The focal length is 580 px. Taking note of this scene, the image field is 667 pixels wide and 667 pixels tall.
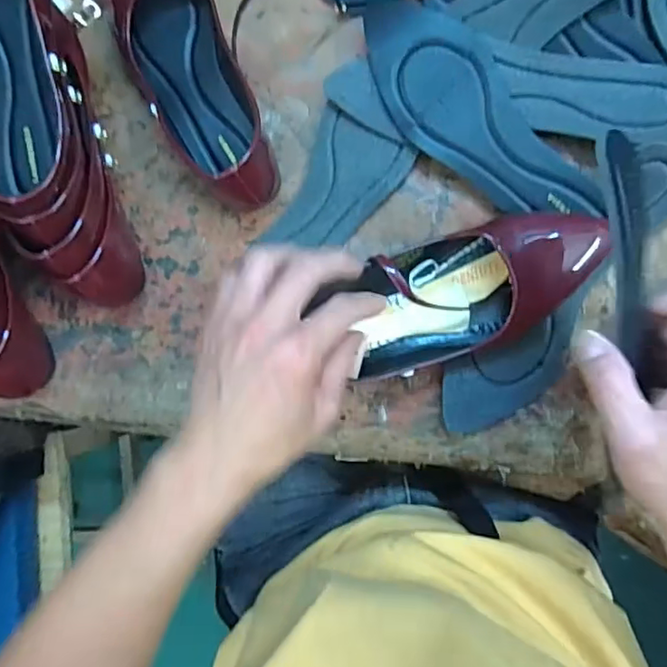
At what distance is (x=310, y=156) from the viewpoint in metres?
0.458

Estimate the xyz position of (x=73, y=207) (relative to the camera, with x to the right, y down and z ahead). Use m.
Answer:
(-0.180, -0.088, 0.395)

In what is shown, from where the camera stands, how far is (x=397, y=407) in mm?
453

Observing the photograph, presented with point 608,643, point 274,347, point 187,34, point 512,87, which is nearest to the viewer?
point 274,347

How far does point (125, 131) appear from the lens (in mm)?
479

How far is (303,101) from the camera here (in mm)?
458

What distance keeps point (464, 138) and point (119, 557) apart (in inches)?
14.14

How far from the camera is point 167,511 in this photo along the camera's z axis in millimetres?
315

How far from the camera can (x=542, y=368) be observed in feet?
1.425

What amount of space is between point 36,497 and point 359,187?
0.539m

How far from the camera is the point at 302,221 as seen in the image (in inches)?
18.09

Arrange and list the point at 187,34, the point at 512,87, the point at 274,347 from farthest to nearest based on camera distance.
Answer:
the point at 187,34 → the point at 512,87 → the point at 274,347

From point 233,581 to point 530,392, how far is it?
31.3cm

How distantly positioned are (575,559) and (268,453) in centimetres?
31.0

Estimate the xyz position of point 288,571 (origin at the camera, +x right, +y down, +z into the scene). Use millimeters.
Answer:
(-37, 194, 485)

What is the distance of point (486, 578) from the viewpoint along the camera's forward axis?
415 mm

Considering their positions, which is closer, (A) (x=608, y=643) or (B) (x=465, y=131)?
(A) (x=608, y=643)

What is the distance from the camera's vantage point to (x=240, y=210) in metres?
0.468

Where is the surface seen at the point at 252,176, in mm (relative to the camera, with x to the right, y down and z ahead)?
(-60, -117, 421)

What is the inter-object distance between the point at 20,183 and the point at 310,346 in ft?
0.830

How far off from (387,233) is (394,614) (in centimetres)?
26.6

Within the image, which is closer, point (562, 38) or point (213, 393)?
point (213, 393)

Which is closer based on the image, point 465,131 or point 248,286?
point 248,286
